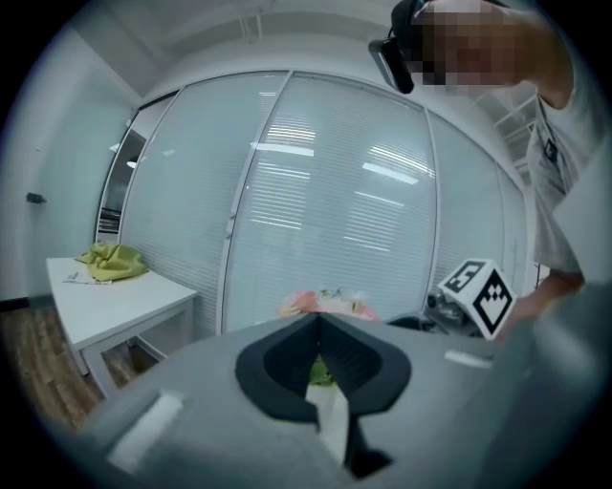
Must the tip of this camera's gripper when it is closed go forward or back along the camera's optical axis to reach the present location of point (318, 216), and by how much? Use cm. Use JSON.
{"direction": "forward", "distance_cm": 59.8}

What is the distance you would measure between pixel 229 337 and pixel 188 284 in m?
0.891

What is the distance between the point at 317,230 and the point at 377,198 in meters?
0.374

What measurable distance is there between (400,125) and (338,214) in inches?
33.03

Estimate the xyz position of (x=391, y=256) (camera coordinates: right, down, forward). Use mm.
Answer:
(443, 70, 715)

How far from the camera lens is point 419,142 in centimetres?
73.6

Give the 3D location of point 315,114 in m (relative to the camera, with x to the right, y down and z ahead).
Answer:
(0.035, -0.820, 0.727)

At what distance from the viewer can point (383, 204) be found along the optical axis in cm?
72.1

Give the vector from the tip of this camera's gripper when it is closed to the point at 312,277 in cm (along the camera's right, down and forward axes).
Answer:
(0.6, 11.5, 59.0)

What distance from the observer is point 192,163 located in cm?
67.4

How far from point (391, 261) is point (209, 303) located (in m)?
1.018

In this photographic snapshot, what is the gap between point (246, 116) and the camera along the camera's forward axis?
704 mm

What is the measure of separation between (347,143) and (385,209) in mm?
443

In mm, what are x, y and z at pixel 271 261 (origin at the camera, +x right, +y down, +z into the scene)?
(-190, 88, 694)

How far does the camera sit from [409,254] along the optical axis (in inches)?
28.18

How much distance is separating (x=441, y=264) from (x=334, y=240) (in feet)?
2.351

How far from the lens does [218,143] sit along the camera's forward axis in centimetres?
68.7

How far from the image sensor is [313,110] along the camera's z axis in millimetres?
728

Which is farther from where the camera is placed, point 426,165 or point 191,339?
point 426,165

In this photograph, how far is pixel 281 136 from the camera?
715 millimetres

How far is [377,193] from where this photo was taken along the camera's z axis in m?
0.722

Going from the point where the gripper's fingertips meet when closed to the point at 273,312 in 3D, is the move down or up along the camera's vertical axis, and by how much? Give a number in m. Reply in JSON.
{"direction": "down", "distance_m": 0.303}

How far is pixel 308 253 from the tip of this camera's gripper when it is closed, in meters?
0.592
